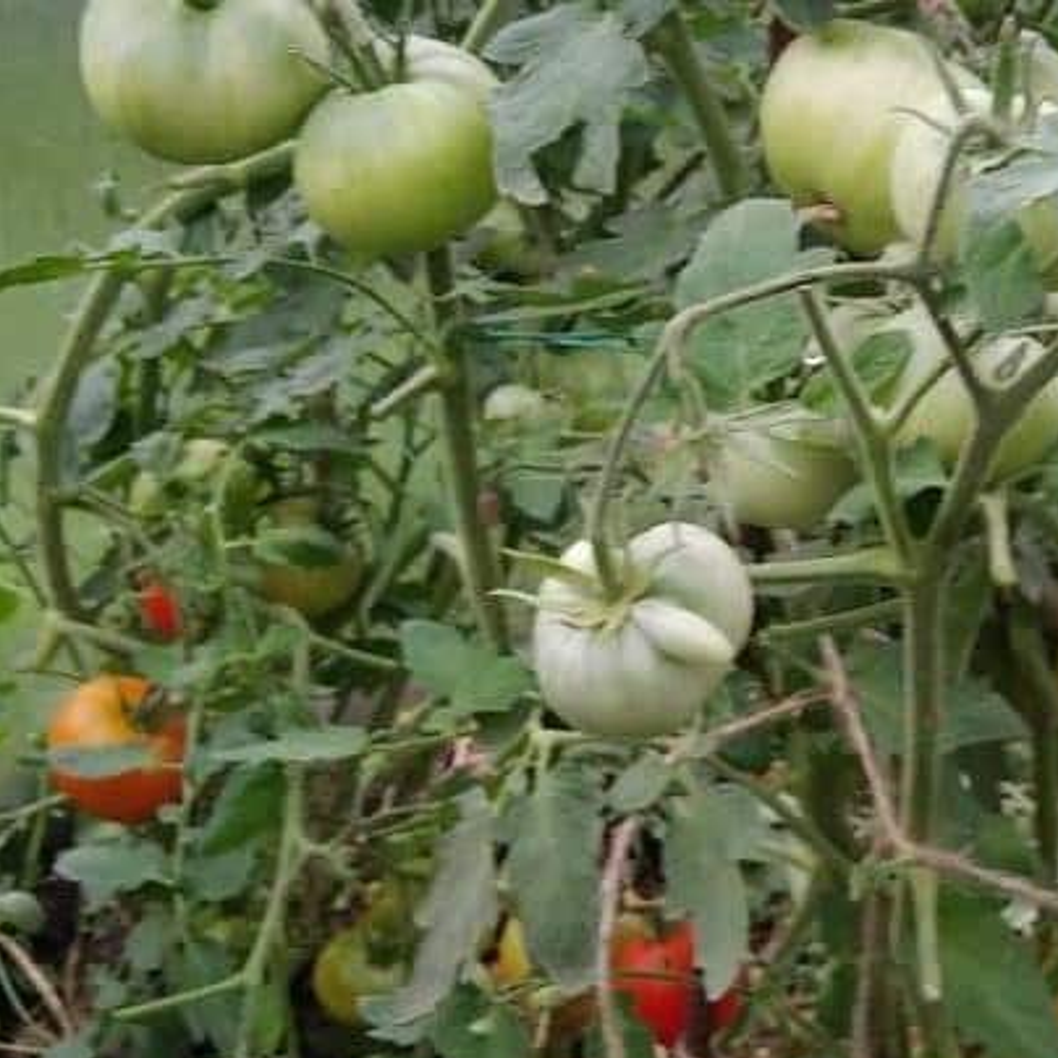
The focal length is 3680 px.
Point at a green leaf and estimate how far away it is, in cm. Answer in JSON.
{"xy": [449, 917], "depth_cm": 126.0}
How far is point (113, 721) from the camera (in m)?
1.696
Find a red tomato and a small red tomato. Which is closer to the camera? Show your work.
Red tomato: at (111, 731), depth ≈ 169.4 cm
Small red tomato: at (663, 983), depth ≈ 146.6 cm
Compare the depths: 146.6 < 169.4
Answer: small red tomato
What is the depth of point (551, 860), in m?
1.223
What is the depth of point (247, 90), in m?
1.188
